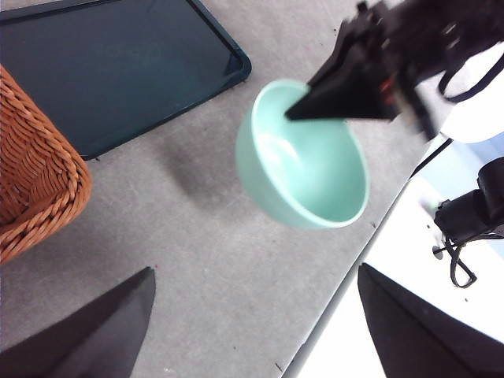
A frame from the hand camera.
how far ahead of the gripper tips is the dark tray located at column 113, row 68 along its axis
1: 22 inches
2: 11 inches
2

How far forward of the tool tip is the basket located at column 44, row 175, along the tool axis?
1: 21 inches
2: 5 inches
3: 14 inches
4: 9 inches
2

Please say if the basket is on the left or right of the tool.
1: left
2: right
1

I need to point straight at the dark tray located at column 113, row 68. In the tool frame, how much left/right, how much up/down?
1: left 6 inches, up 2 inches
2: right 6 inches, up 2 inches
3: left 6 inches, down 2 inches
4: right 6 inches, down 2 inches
1

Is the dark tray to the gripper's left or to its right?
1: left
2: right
1

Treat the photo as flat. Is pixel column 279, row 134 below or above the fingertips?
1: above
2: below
1

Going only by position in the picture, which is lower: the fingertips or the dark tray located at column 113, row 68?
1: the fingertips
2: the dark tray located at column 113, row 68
1

